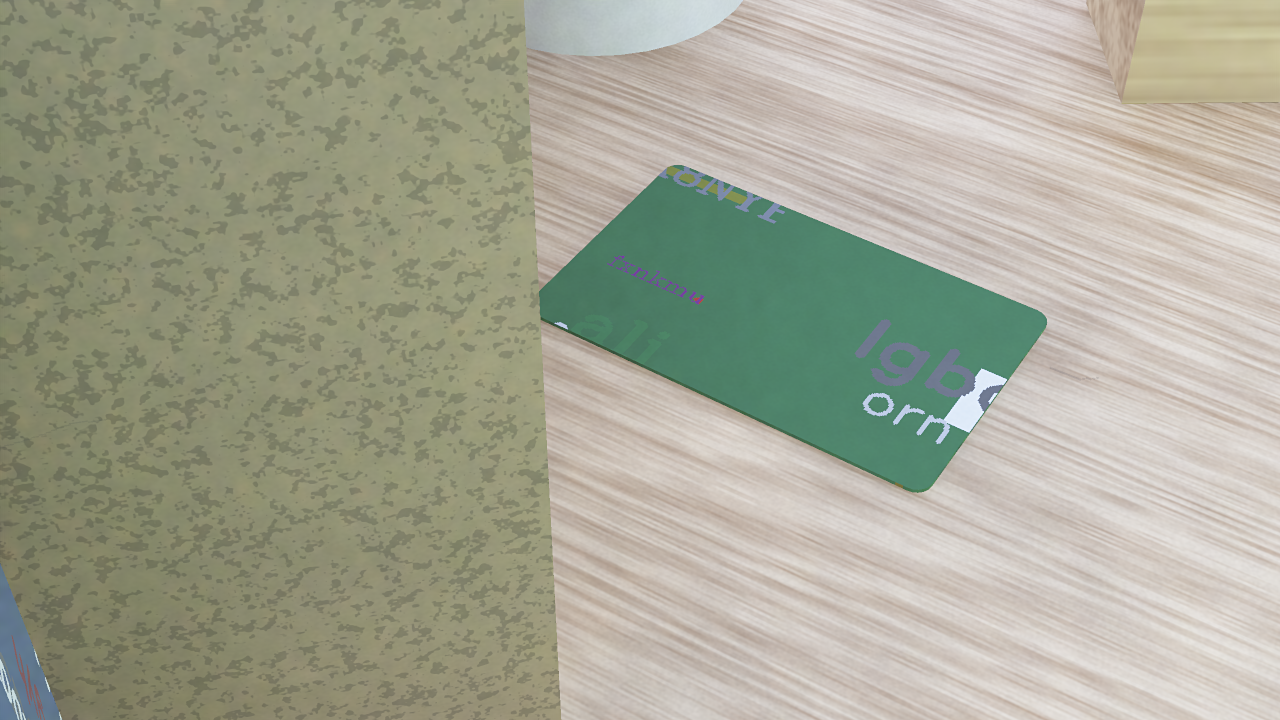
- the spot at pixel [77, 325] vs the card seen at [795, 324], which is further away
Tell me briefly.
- the card seen at [795, 324]
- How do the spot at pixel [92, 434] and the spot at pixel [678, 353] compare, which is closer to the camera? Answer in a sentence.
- The spot at pixel [92, 434] is closest.
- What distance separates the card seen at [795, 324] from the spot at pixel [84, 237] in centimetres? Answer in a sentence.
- My estimate is 17 cm.
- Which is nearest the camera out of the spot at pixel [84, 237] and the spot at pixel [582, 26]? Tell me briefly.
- Going with the spot at pixel [84, 237].
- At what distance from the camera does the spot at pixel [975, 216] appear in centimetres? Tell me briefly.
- Approximately 36 cm.
